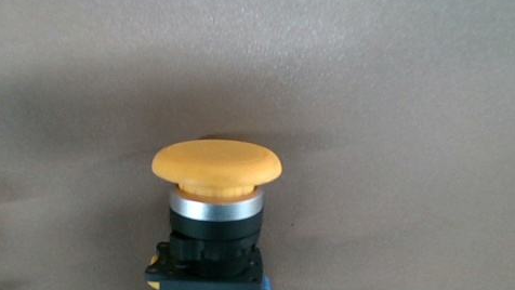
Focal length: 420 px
Relative to the camera, the yellow button near (x=211, y=169) sits at a depth of 123 millimetres.
In the real world, the longest dimension of the yellow button near (x=211, y=169) is about 40 millimetres.
